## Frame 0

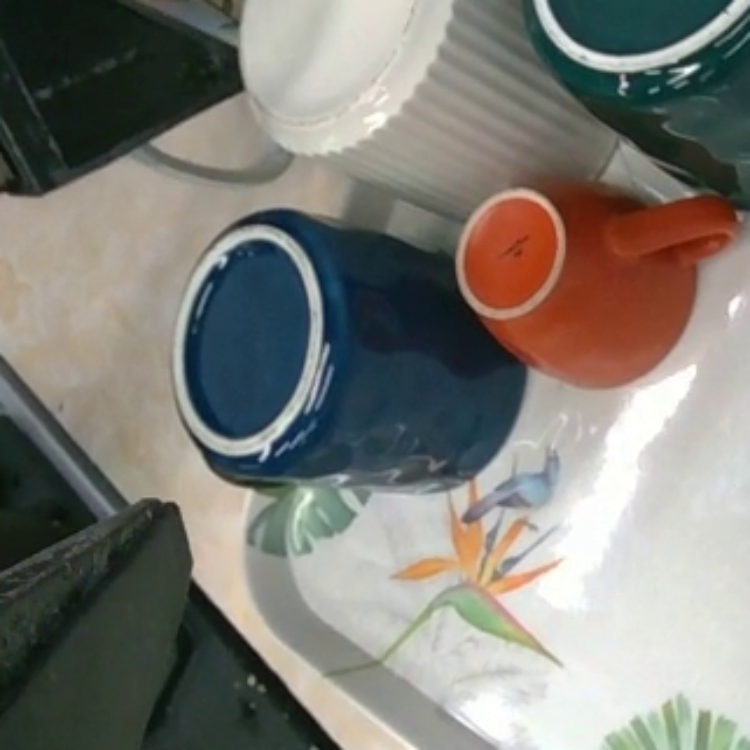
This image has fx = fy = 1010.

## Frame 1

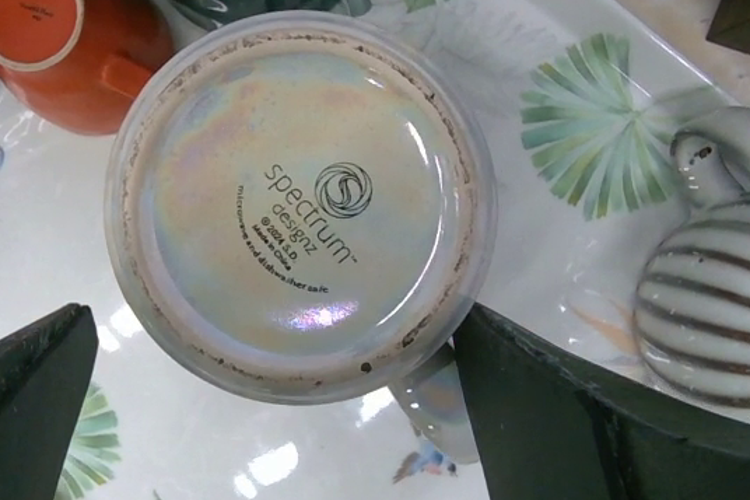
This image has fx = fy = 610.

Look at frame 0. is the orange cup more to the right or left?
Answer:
right
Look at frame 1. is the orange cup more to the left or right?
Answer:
left
